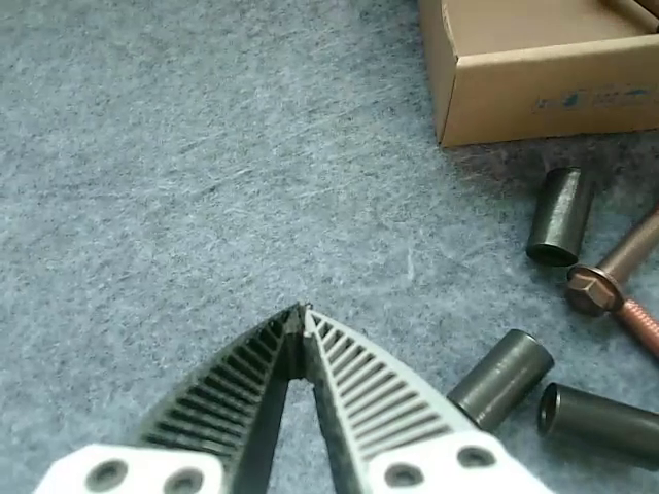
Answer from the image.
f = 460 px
- Give me the depth of the point at 330,395.
- 9.7 cm
- I'd like the distance from the camera to the point at 21,79.
- 25.2 cm
- From this vantage point, how far off is the point at 566,328?
- 17.0 cm
- Range to the point at 547,286?
- 17.6 cm
- Find the distance between the point at 172,258 and the camera.
- 20.1 cm
- How much is the distance from the point at 330,395 to the point at 547,286?
- 11.5 cm
